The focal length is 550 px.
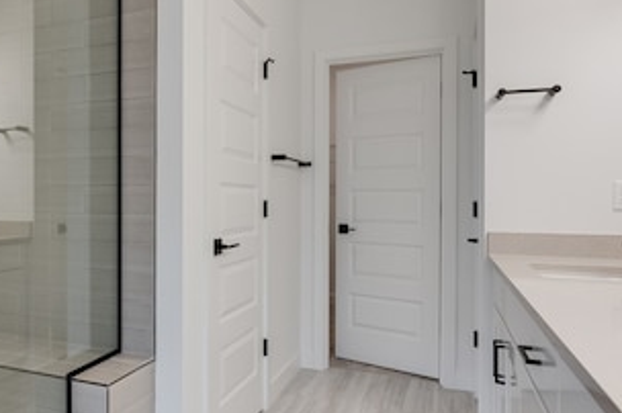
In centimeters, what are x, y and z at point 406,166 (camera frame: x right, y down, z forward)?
(57, -26, 376)

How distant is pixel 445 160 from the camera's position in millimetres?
3604

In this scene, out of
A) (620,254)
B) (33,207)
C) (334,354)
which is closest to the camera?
(33,207)

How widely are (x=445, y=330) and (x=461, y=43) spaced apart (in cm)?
174

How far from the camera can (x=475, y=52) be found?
10.6 feet

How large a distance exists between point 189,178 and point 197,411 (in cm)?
92

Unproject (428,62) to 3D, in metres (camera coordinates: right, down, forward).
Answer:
(0.69, -0.91, 3.68)

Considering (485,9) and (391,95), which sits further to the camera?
(391,95)

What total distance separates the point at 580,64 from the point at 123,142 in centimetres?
195

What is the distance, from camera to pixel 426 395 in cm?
344

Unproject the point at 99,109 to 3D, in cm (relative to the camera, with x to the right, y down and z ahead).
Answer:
(-84, -38, 202)

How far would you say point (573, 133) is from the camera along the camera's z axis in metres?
2.61

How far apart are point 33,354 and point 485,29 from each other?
2357mm

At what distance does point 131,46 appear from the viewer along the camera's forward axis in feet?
6.74

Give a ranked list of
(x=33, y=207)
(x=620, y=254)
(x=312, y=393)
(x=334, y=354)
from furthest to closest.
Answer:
(x=334, y=354), (x=312, y=393), (x=620, y=254), (x=33, y=207)

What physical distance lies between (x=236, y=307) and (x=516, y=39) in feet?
5.68

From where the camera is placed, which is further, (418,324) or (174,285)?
(418,324)

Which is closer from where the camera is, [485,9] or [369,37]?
[485,9]

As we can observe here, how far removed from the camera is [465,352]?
3580 mm

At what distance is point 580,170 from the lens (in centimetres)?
260

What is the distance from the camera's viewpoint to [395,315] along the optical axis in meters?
3.84

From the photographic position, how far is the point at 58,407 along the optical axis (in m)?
1.76

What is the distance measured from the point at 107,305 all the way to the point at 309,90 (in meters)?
2.24
